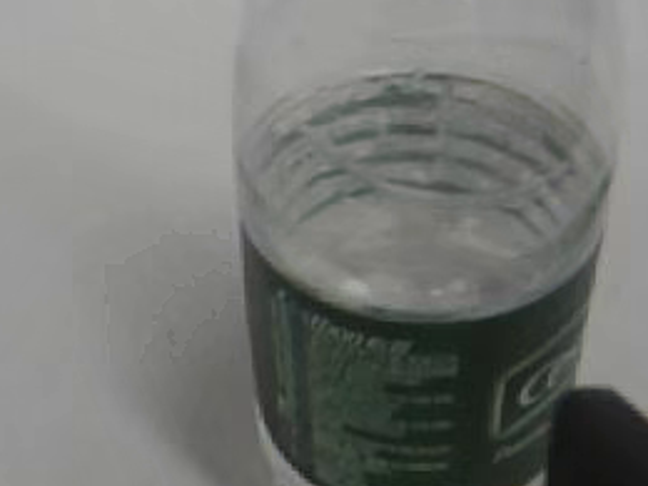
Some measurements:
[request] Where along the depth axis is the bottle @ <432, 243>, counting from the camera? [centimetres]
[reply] 18.6 centimetres
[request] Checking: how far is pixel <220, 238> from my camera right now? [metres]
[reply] 0.285 metres
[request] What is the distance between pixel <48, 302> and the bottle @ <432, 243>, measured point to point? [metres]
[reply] 0.116 metres
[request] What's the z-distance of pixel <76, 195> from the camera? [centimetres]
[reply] 29.5 centimetres
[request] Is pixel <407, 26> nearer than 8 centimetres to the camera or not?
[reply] nope
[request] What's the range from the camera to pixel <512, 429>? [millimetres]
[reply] 217 millimetres
